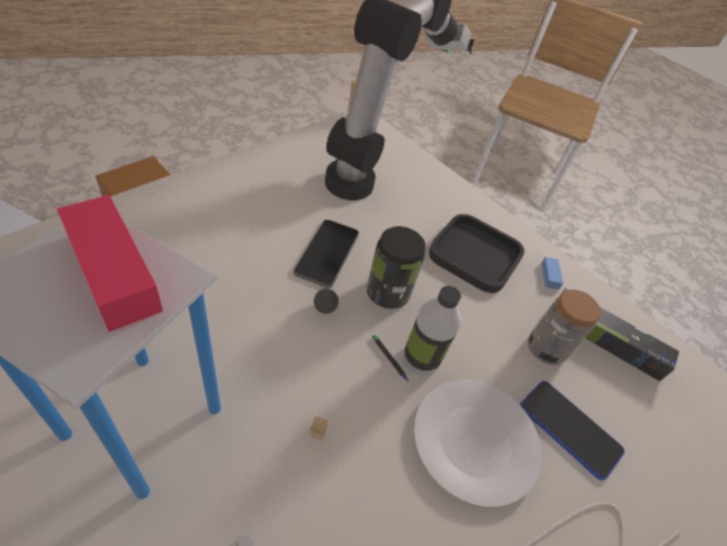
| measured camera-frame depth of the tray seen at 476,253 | 98.5 centimeters |
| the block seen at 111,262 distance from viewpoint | 43.7 centimeters |
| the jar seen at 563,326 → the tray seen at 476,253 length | 26.5 centimeters |
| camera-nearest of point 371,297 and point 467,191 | point 371,297 |
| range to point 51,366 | 40.7 centimeters |
